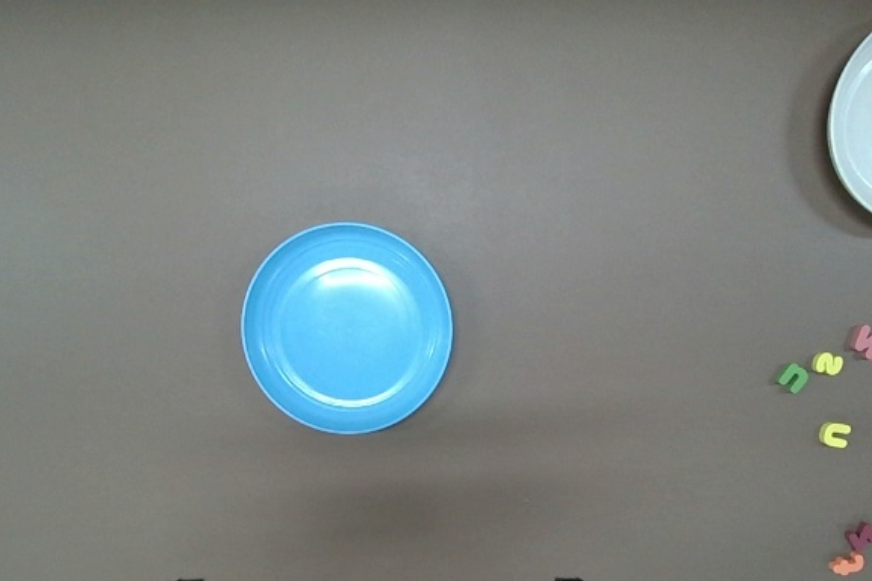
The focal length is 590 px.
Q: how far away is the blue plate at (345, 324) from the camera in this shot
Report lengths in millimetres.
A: 561 mm
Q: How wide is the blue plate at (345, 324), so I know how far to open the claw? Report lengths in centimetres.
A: 19.7 cm
